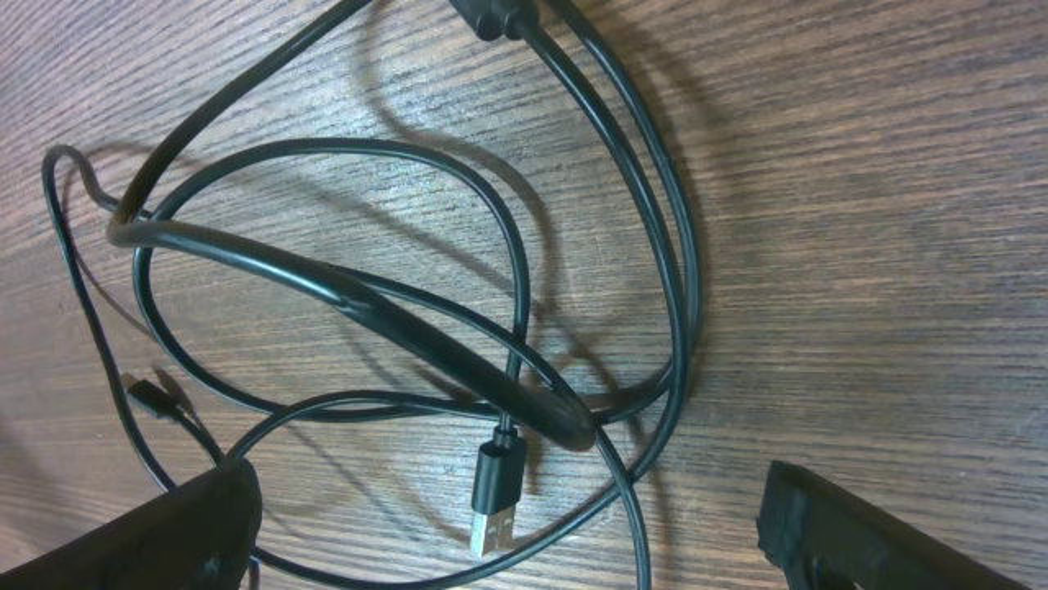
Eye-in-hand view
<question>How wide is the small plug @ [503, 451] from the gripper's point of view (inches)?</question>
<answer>0.5in.</answer>
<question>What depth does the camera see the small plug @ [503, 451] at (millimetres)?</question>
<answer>128mm.</answer>
